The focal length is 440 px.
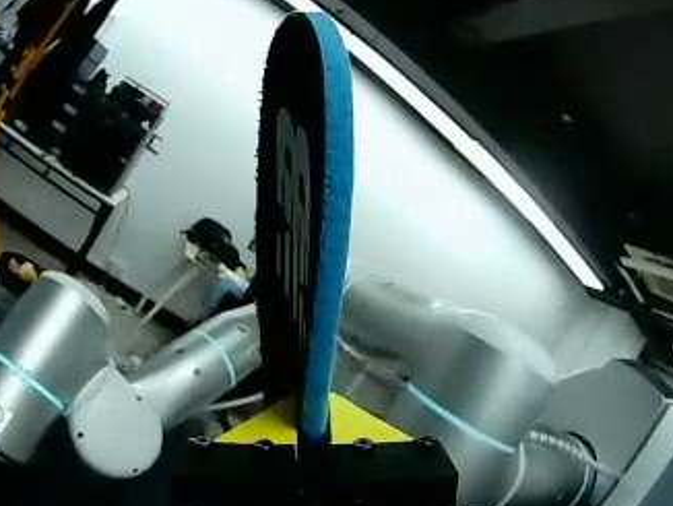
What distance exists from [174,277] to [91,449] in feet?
9.45

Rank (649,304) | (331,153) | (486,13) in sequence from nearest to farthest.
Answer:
(331,153)
(486,13)
(649,304)

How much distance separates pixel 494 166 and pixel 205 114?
2295mm

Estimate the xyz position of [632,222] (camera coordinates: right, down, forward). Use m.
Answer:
(3.266, -0.293, 3.998)

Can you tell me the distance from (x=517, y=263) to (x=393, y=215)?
4.988ft

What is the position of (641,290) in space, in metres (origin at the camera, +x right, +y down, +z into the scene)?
(2.945, 0.397, 3.469)

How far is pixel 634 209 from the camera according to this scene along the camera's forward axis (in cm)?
373.5

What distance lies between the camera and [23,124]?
2113 millimetres

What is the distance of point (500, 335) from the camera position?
34.2 centimetres

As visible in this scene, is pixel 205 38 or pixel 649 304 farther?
pixel 649 304

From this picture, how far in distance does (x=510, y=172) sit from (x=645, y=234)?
203.9 centimetres

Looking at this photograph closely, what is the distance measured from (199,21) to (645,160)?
12.213 feet

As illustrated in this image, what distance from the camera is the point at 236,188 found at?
3.07 m

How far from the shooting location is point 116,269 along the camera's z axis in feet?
9.48

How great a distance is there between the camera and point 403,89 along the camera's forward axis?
306.2 cm

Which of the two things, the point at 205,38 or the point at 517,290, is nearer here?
the point at 205,38

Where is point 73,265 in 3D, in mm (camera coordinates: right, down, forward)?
(-1921, 113, 2785)

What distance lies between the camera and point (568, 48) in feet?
8.30

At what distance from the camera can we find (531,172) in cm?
350.5

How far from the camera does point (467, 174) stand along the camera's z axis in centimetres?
372.6

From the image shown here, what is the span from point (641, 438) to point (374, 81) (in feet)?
10.77

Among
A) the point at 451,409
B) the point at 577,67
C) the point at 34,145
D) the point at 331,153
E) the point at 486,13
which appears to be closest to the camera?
the point at 331,153

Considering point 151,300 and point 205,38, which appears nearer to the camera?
point 205,38
